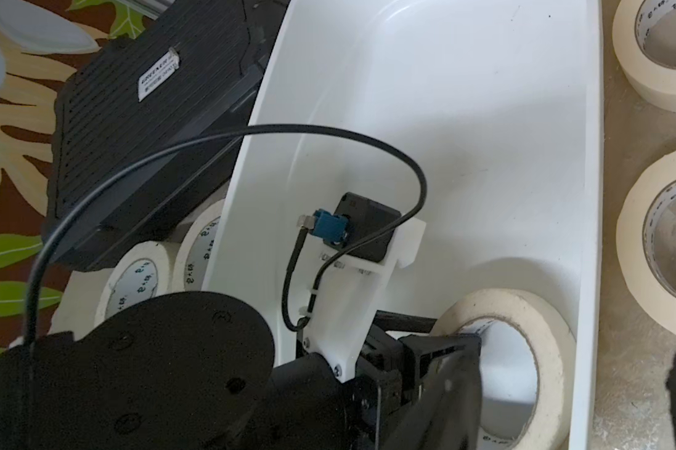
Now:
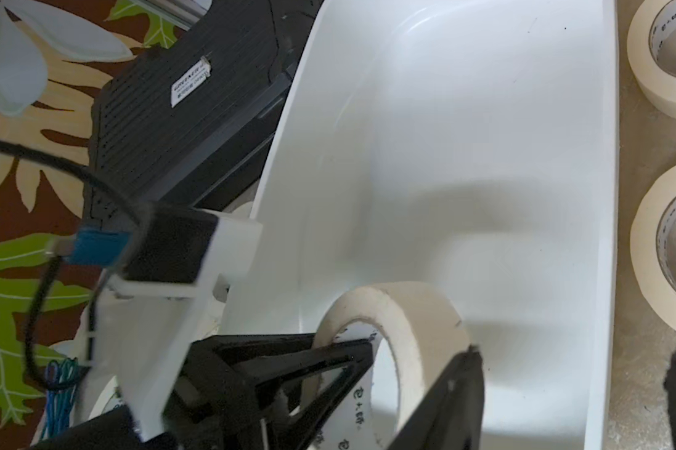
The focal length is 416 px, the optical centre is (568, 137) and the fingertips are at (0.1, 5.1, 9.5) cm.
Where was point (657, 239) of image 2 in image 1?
[644, 233]
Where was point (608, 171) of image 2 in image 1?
[591, 164]
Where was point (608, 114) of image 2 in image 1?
[592, 104]
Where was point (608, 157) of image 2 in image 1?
[591, 150]
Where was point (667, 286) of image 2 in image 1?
[653, 281]
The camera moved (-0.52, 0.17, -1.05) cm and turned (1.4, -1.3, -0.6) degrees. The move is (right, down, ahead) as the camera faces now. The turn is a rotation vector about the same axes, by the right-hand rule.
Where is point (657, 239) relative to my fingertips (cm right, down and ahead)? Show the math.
Match in image 1: (644, 233)
Lens distortion: small
Without the rotation = (644, 233) rotated by (-1.4, 1.3, 0.6) degrees = (653, 245)
Disparity in y = 245 - 239 = 6 px, too small to triangulate
Estimated depth ~ 29.5 cm
Right of the camera ~ 6.3 cm
Down from the camera ~ 6.8 cm
Offset = (right, down, depth) - fingertips = (6.3, 6.8, 29.5) - (0.1, 5.1, 9.5) = (6.2, 1.7, 20.0) cm
Between the fingers? no
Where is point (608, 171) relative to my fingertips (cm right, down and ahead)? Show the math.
Match in image 1: (591, 164)
Lens distortion: small
Without the rotation = (591, 164) rotated by (-1.4, 1.3, 0.6) degrees = (600, 175)
Disparity in x = 600 - 608 = -8 px, too small to triangulate
Estimated depth ~ 26.2 cm
Right of the camera = (x - centre x) * depth / focal length = (608 - 568) * 26.2 / 416 = 2.5 cm
Down from the camera = (y - centre y) * depth / focal length = (171 - 137) * 26.2 / 416 = 2.1 cm
Offset = (right, down, depth) - fingertips = (2.5, 2.1, 26.2) - (0.1, 5.1, 9.5) = (2.4, -3.0, 16.7) cm
Between the fingers? no
